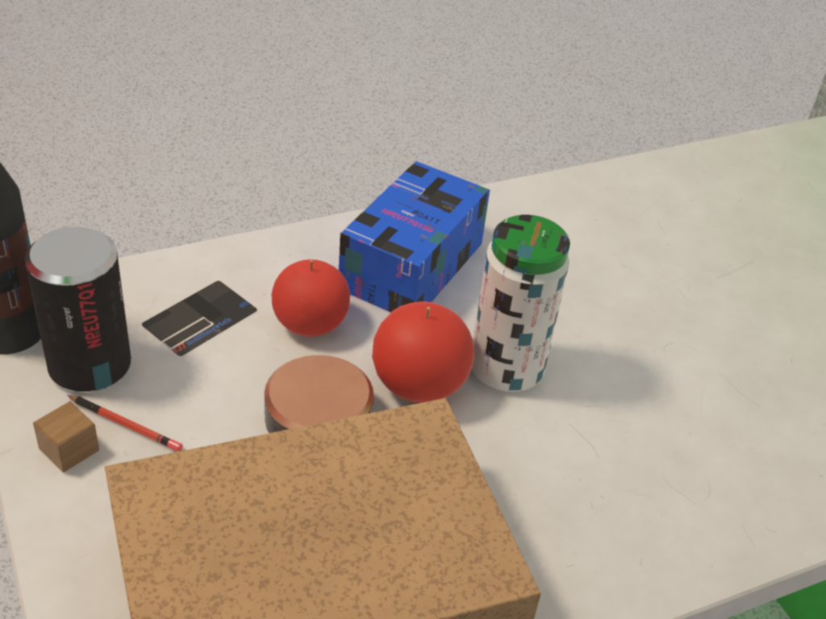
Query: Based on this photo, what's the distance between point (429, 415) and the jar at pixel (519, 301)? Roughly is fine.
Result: 118 millimetres
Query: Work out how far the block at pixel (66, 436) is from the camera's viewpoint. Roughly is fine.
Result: 798 millimetres
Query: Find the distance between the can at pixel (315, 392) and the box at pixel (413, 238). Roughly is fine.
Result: 178 millimetres
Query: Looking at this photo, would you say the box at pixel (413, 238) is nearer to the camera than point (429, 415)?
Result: no
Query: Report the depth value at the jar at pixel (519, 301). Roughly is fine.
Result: 837 millimetres
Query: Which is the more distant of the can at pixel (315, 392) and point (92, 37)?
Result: point (92, 37)
